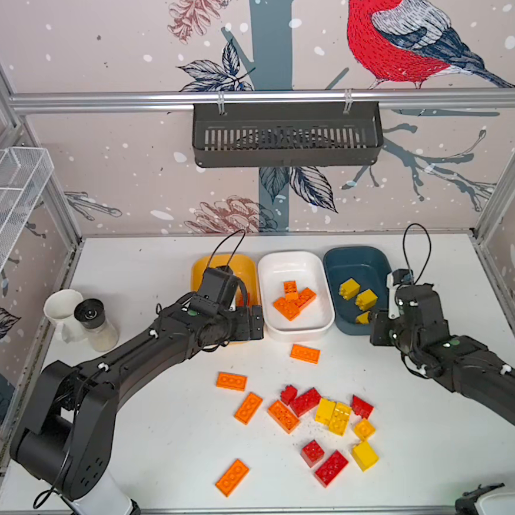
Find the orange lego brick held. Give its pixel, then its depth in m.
(294, 299), 1.054 m
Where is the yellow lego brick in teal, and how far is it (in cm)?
(351, 287), 107.5 cm
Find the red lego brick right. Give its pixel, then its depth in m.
(362, 408), 0.882 m
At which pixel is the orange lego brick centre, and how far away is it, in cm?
(278, 411), 89.8 cm
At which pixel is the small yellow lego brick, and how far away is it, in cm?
(365, 429), 86.8 cm
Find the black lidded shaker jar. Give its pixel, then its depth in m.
(90, 311), 0.928 m
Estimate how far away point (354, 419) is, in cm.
88.7
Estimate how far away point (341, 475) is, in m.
0.81
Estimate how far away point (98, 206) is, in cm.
120.4
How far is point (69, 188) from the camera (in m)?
1.15
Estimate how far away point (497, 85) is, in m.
0.95
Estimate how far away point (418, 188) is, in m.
1.17
